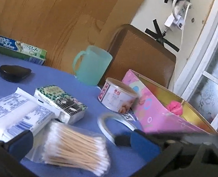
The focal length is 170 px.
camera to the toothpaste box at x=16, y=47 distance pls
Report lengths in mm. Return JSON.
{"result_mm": 364}
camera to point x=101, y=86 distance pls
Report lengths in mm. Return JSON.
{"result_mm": 506}
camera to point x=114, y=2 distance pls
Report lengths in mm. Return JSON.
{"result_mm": 486}
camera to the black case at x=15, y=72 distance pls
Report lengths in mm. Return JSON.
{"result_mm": 263}
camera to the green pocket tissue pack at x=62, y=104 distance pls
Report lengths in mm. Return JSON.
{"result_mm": 229}
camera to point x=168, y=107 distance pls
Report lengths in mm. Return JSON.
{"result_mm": 546}
